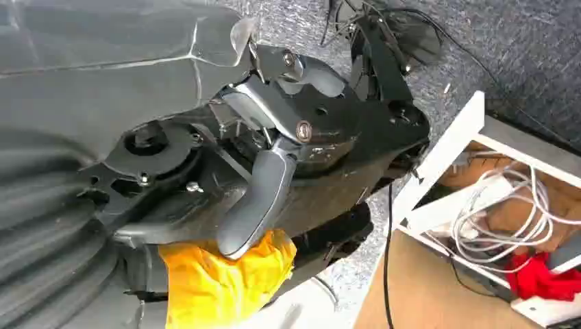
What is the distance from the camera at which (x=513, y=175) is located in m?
0.623

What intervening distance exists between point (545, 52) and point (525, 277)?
0.494 meters

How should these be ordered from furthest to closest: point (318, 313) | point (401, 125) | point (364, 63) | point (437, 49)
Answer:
point (318, 313) > point (437, 49) > point (364, 63) > point (401, 125)

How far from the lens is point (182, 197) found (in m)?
0.200

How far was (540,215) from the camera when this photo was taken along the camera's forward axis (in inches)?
24.63

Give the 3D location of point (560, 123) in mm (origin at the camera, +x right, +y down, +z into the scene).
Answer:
(527, -86, 578)

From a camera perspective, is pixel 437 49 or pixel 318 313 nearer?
pixel 437 49

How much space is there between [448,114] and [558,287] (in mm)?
457

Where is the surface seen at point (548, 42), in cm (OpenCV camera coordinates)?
(45.2, -22.0, 51.9)

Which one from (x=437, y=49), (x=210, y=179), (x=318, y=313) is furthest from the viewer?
(x=318, y=313)

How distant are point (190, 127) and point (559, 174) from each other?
639 mm

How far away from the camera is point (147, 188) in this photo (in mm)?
186

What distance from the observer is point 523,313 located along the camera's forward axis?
740 millimetres

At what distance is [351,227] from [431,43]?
1.424 feet

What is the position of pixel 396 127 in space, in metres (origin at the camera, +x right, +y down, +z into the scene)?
(0.106, -0.040, 0.308)

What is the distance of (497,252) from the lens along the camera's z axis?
28.36 inches

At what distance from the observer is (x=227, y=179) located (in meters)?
0.214

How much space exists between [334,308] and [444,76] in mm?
1134

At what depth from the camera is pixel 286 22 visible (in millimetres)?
729

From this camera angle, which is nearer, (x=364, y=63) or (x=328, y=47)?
(x=364, y=63)

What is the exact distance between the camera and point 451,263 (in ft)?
2.644

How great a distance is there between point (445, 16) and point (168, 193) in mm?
616
